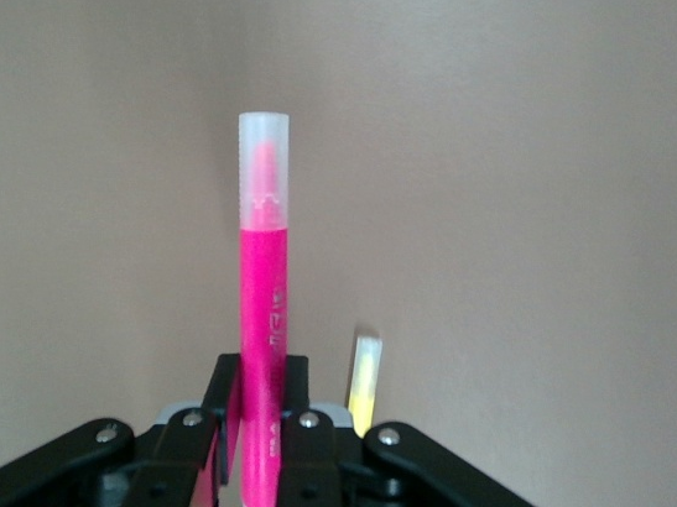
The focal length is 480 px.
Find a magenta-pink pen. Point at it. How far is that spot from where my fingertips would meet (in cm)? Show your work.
Where the fingertips would meet: at (266, 386), depth ≈ 16.4 cm
Magenta-pink pen: at (263, 129), depth ≈ 13.7 cm
Forward = object depth - fingertip depth = 13.7 - 16.4 = -2.7 cm
Right of the fingertips ≈ 0.1 cm
Down from the fingertips ≈ -8.3 cm
Distance = √(forward² + right² + down²) = √((-2.7)² + 0.1² + (-8.3)²) = 8.7 cm
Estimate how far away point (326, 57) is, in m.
0.284
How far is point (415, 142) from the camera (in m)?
0.283
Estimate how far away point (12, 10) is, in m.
0.304
